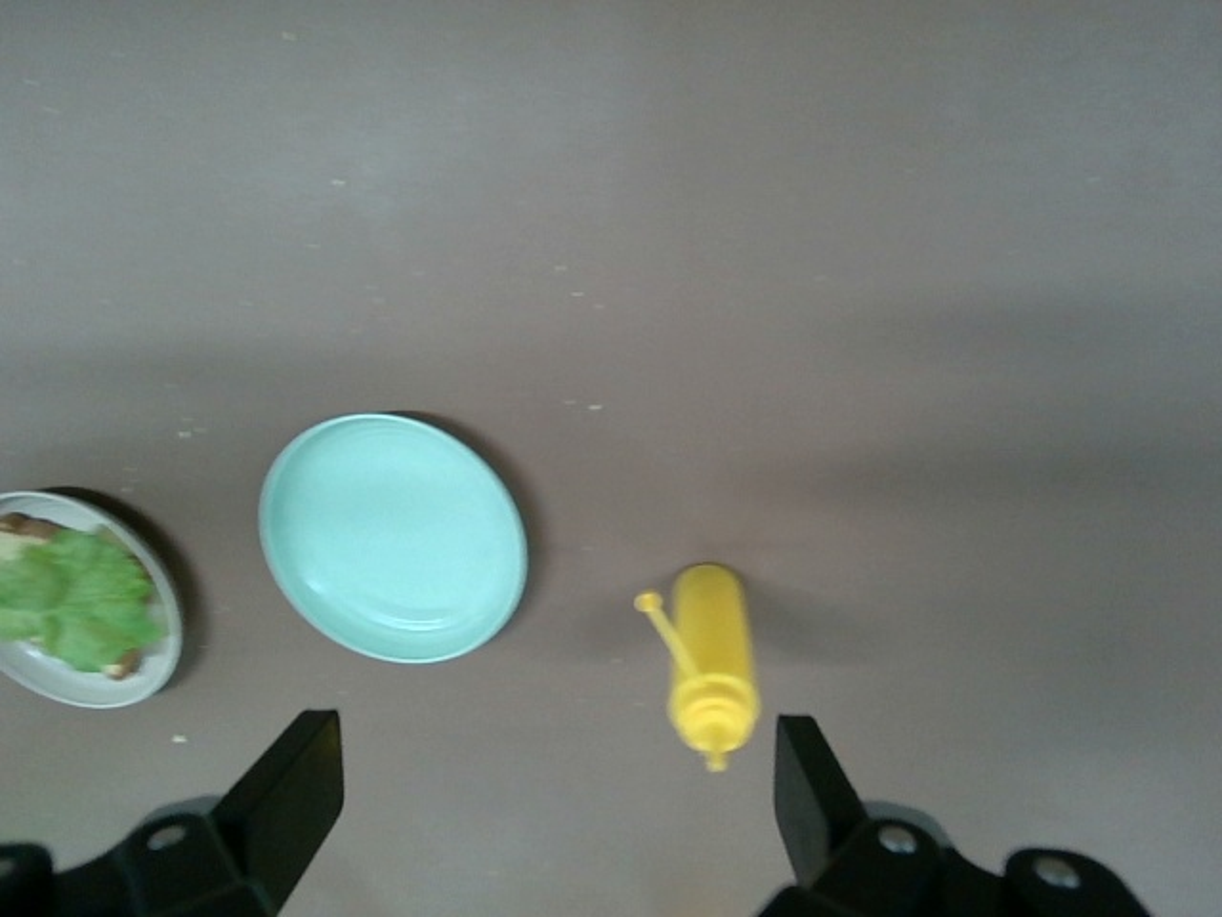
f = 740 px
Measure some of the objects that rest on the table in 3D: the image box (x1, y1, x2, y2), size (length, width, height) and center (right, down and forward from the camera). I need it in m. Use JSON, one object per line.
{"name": "yellow squeeze bottle", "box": [636, 564, 760, 772], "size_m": [0.066, 0.047, 0.156], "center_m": [0.056, 0.107, 0.464]}
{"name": "light blue plate", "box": [260, 415, 527, 663], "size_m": [0.195, 0.191, 0.021], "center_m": [-0.161, 0.061, 0.553]}

